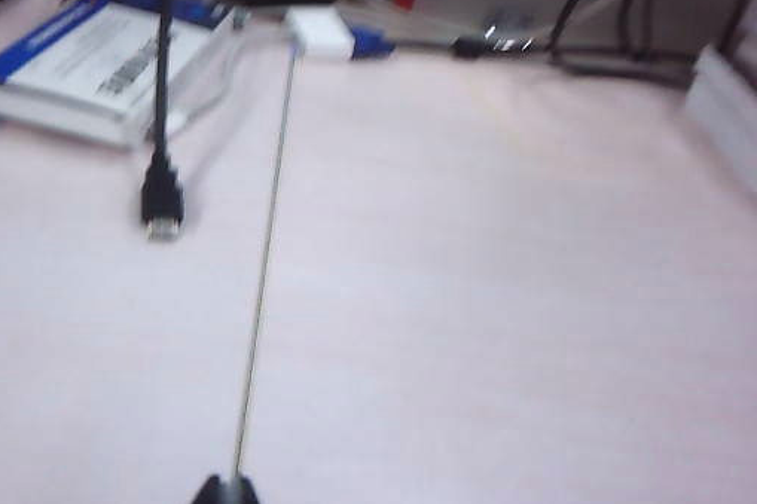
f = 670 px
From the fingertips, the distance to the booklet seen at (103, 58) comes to 35.7 centimeters.
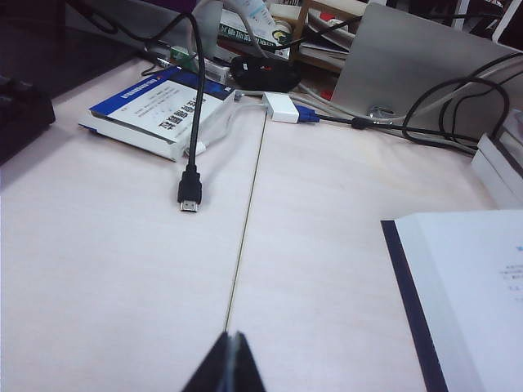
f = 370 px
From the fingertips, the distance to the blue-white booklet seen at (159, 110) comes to 34.8 centimeters.
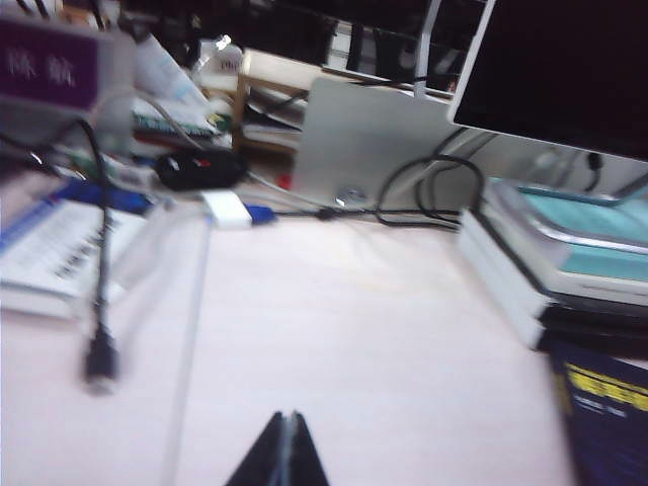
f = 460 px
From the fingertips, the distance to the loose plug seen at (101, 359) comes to 25.3 centimeters.
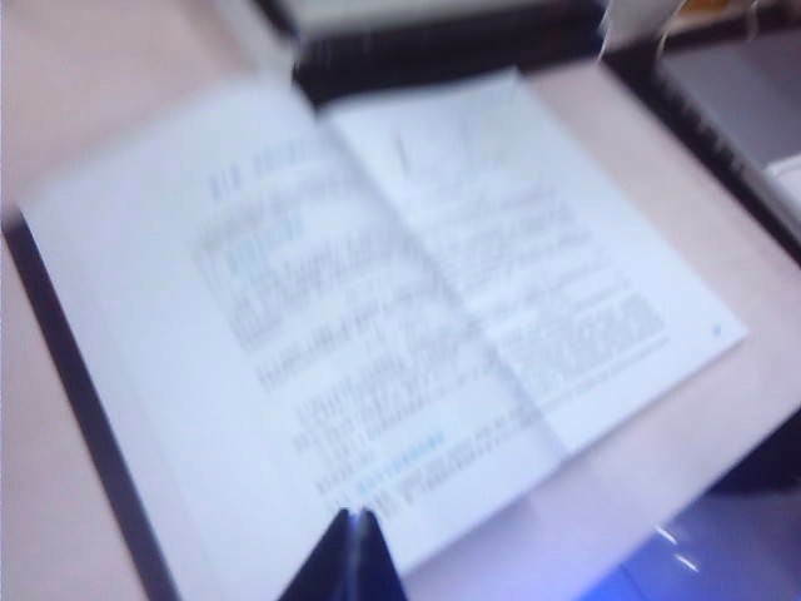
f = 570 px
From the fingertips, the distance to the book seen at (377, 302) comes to 17.3 centimeters.
